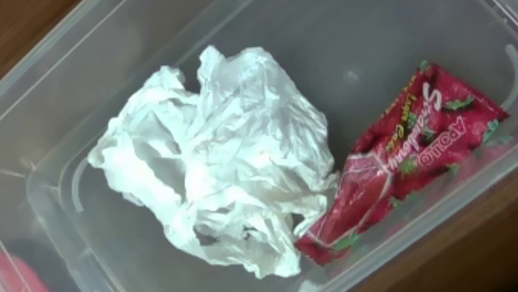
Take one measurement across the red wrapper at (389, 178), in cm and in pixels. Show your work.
True span ≈ 13.4 cm
Opposite edges: (319, 261), (468, 86)
Apparent span = √((468 - 319)² + (261 - 86)²) = 230 px
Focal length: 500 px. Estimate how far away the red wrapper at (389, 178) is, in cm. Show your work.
Distance = focal length · true span / apparent span = 500 · 13.4 / 230 = 29.1 cm
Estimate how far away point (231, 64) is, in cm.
29.4
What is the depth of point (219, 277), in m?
0.324
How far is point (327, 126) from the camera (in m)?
0.311
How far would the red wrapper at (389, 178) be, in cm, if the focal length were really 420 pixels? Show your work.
Distance = focal length · true span / apparent span = 420 · 13.4 / 230 = 24.5 cm
